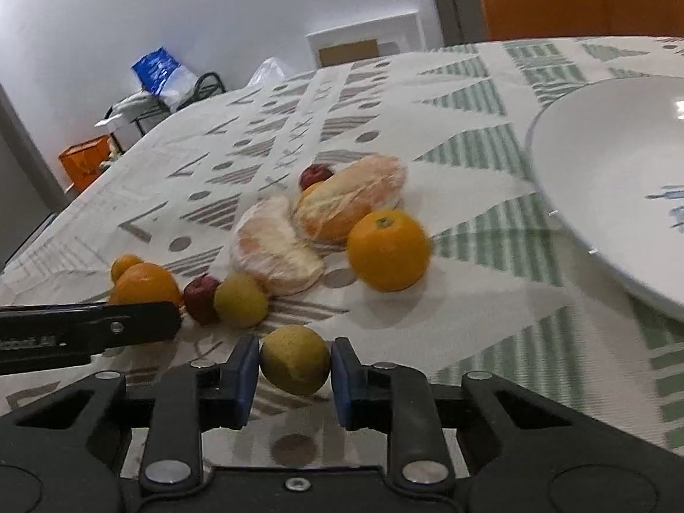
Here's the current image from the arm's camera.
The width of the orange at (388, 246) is 3.8 cm.
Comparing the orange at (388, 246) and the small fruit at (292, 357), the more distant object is the orange.
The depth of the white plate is 19.3 cm.
